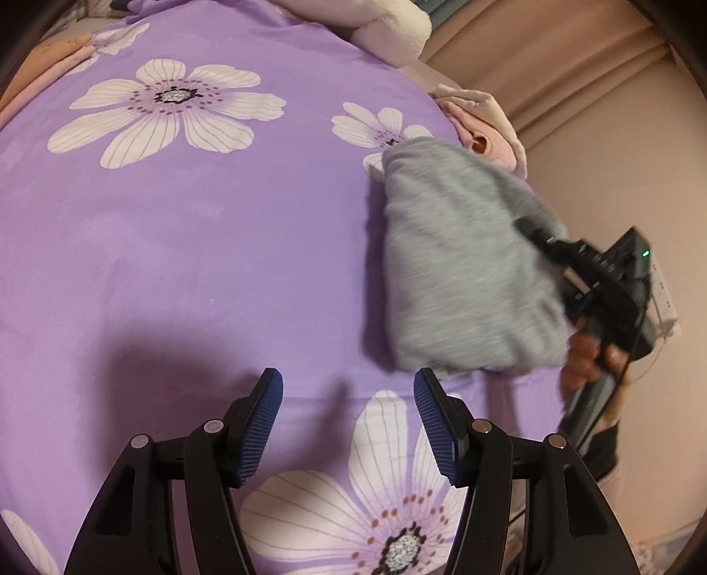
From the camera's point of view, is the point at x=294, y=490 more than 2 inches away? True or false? True
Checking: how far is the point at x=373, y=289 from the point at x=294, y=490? Approx. 6.1 inches
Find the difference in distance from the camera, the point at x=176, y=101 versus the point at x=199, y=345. Approx. 1.9 inches
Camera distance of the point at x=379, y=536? Approx. 5.2 inches
